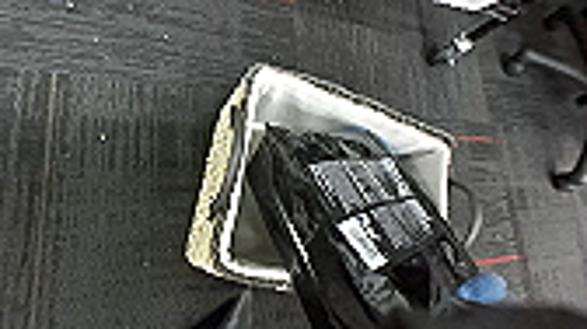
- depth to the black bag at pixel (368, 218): 366 millimeters.
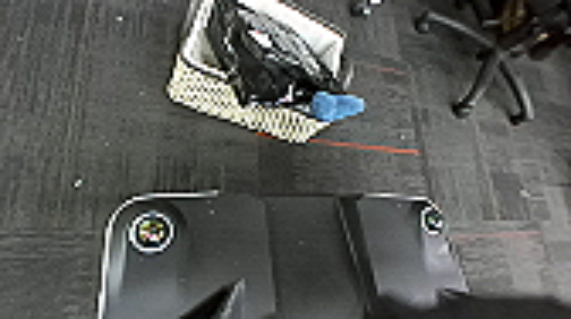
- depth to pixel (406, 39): 1257 millimeters.
